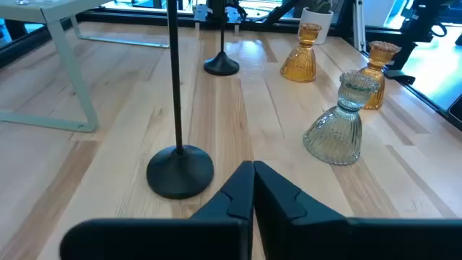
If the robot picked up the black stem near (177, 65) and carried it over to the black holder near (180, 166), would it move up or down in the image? down
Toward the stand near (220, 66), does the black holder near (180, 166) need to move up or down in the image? up
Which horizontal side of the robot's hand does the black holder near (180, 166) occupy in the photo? left
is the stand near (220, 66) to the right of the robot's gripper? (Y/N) N
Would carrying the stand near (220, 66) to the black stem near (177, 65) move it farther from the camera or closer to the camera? closer
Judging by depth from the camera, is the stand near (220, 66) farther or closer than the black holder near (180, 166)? farther
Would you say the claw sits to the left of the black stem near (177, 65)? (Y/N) N
